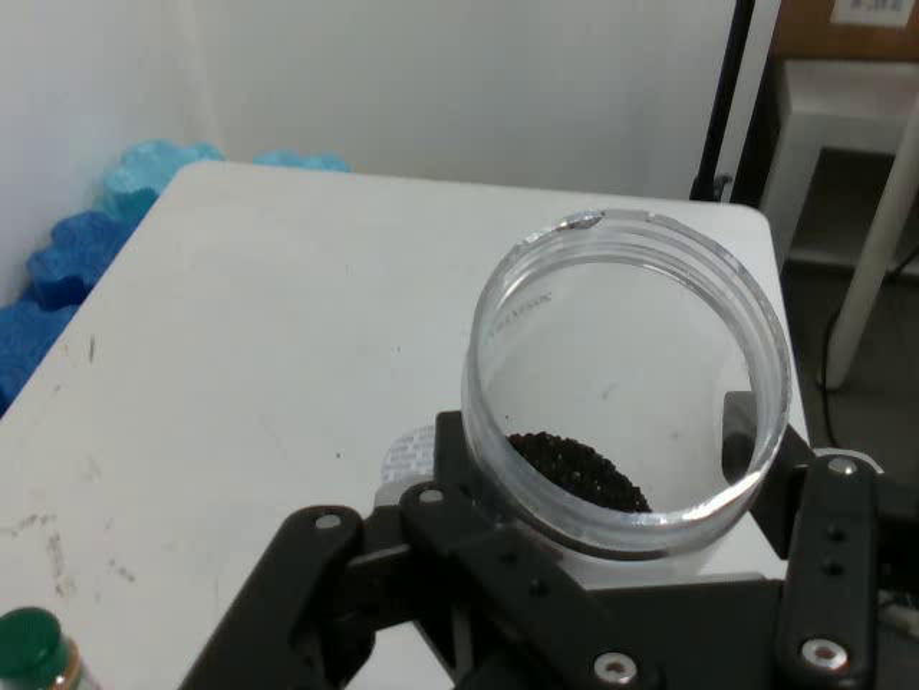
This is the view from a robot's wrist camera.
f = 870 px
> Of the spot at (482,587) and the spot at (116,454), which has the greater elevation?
The spot at (482,587).
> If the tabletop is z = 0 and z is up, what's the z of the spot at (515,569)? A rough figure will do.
15 in.
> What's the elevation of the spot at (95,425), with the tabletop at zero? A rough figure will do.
0 in.
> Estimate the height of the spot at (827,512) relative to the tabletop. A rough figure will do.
15 in.
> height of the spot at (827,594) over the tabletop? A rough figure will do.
15 in.
